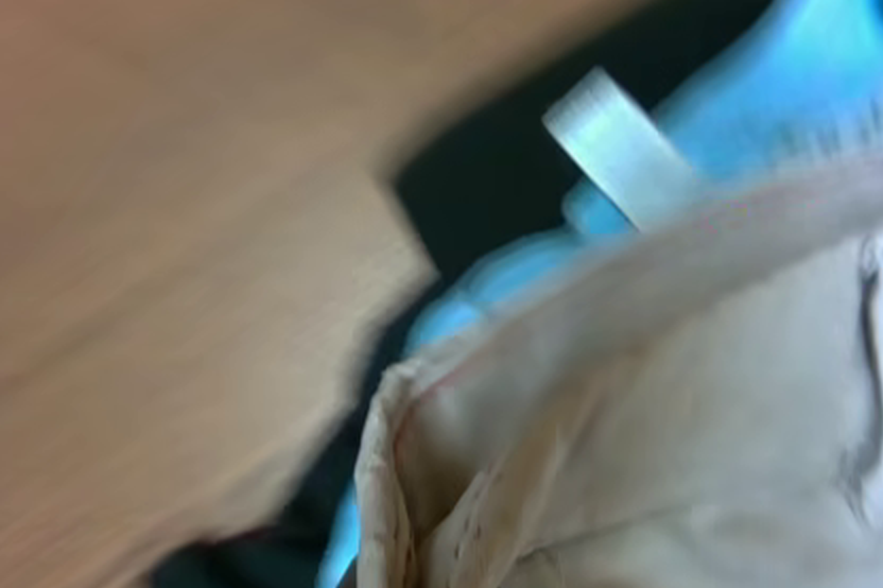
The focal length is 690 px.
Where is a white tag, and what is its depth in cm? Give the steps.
Location: (606, 132)
Endpoints: (593, 179), (653, 126)
Span in the image = √((653 - 593)² + (179 - 126)²) = 80 px
True span ≈ 2.6 cm
Distance = focal length × true span / span in the image = 690 × 2.6 / 80 = 22.4 cm
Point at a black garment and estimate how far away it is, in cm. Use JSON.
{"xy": [485, 185], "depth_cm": 25.7}
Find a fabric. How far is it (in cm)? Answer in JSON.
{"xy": [748, 457], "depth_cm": 20.6}
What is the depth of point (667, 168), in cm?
21.8
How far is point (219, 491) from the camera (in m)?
0.268
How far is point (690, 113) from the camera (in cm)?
22.6
